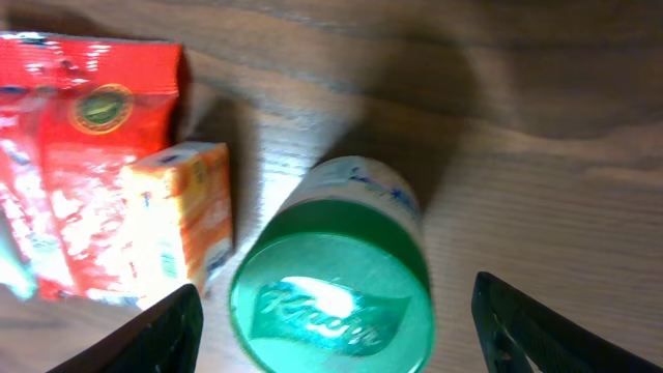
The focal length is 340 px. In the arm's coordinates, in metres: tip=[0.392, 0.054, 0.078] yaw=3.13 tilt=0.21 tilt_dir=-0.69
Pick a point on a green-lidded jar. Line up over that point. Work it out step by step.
Green-lidded jar: pixel (333, 314)
Spot straight below the gripper: (332, 290)
Offset right in the image: about 0.000 m
Offset up in the image: about -0.008 m
Image right, in the arm's axes = (cos(yaw), sin(yaw)) = (cos(3.13), sin(3.13)) = (-1.000, 0.012)
Image up, in the arm's axes = (-sin(yaw), cos(yaw)) = (-0.012, -1.000)
Move = offset right * image right + offset up * image up = 0.000 * (-1.000, 0.012) + (-0.008) * (-0.012, -1.000) = (0.000, 0.008) m
New position = tip + move = (0.392, 0.054) + (0.000, 0.008) = (0.392, 0.062) m
Distance to move = sqrt(0.000^2 + 0.008^2) = 0.008 m
Already lined up (within 0.02 m)? 0.008 < 0.02, so yes
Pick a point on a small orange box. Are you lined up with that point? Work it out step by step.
Small orange box: pixel (176, 181)
Spot straight below the gripper: (332, 290)
Offset right in the image: about -0.072 m
Offset up in the image: about 0.021 m
Image right, in the arm's axes = (cos(yaw), sin(yaw)) = (cos(3.13), sin(3.13)) = (-1.000, 0.012)
Image up, in the arm's axes = (-sin(yaw), cos(yaw)) = (-0.012, -1.000)
Move = offset right * image right + offset up * image up = -0.072 * (-1.000, 0.012) + 0.021 * (-0.012, -1.000) = (0.072, -0.022) m
New position = tip + move = (0.392, 0.054) + (0.072, -0.022) = (0.464, 0.032) m
Distance to move = sqrt(0.072^2 + (-0.022)^2) = 0.075 m
Lined up (within 0.02 m)? 0.075 >= 0.02, so no
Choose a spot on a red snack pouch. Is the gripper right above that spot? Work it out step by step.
Red snack pouch: pixel (99, 82)
Spot straight below the gripper: (332, 290)
Offset right in the image: about -0.132 m
Offset up in the image: about 0.061 m
Image right, in the arm's axes = (cos(yaw), sin(yaw)) = (cos(3.13), sin(3.13)) = (-1.000, 0.012)
Image up, in the arm's axes = (-sin(yaw), cos(yaw)) = (-0.012, -1.000)
Move = offset right * image right + offset up * image up = -0.132 * (-1.000, 0.012) + 0.061 * (-0.012, -1.000) = (0.131, -0.063) m
New position = tip + move = (0.392, 0.054) + (0.131, -0.063) = (0.523, -0.009) m
Distance to move = sqrt(0.131^2 + (-0.063)^2) = 0.145 m
Lined up (within 0.02 m)? 0.145 >= 0.02, so no
